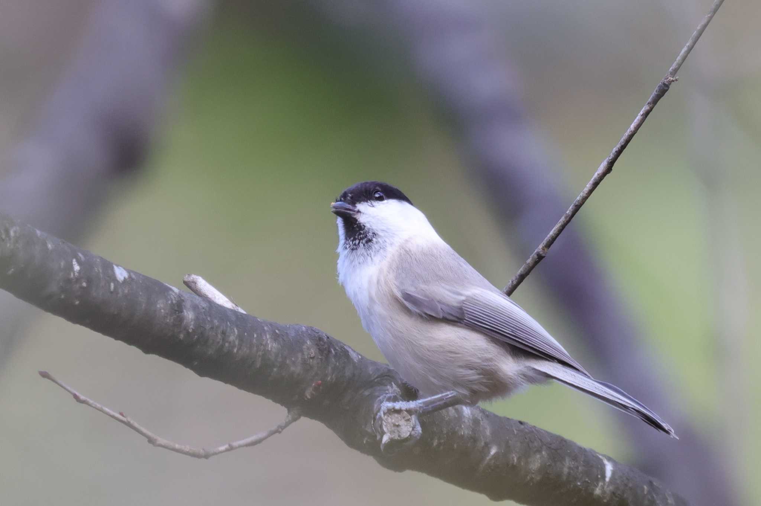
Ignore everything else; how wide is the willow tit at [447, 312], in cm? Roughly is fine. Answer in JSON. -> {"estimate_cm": 5}
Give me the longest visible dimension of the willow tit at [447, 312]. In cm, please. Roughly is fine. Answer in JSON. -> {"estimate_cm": 12}
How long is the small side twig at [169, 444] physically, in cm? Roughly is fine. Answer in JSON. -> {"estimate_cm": 6}
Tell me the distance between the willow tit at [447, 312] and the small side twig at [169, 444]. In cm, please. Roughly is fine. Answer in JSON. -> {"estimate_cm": 9}
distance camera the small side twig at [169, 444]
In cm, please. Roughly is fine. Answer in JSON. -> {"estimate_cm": 19}
